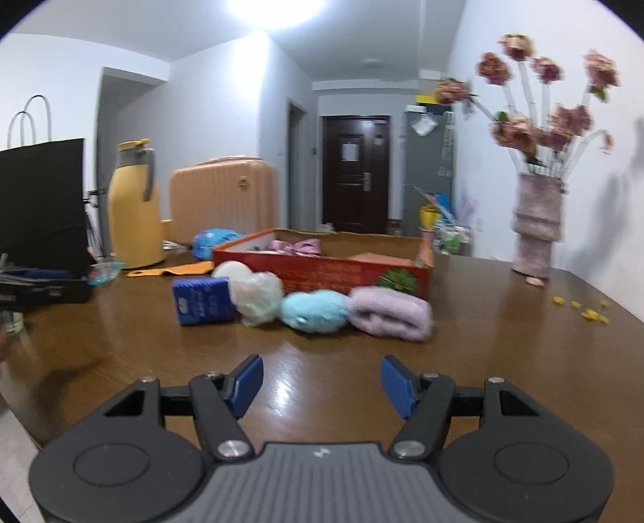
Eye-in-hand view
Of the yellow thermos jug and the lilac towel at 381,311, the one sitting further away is the yellow thermos jug.
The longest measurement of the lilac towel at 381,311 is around 96 mm.
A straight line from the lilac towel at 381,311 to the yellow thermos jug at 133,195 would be 600 mm long.
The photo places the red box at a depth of 392 mm.
